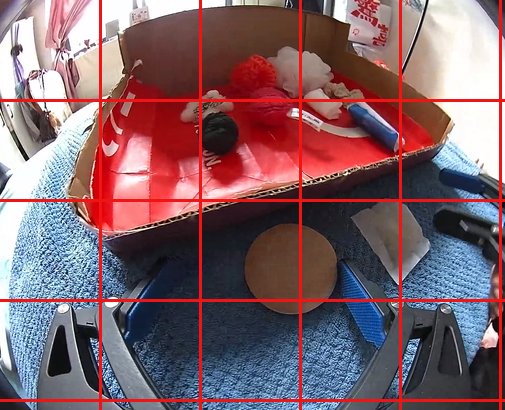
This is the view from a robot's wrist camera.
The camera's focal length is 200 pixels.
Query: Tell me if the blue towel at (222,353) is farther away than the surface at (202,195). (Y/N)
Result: N
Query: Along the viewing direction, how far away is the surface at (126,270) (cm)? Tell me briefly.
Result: Approximately 10.5 centimetres.
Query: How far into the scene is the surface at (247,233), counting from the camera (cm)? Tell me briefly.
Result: Approximately 12.5 centimetres.
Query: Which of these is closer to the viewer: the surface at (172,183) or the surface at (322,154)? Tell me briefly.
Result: The surface at (172,183), it seems.
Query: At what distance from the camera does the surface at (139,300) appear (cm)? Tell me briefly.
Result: 6.8 centimetres from the camera.
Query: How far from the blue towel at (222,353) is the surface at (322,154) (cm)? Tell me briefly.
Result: It's about 17.0 centimetres.
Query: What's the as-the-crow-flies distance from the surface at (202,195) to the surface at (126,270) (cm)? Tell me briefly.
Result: Best guess: 7.5 centimetres.
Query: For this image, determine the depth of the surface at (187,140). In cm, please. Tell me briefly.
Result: Around 18.1 centimetres.
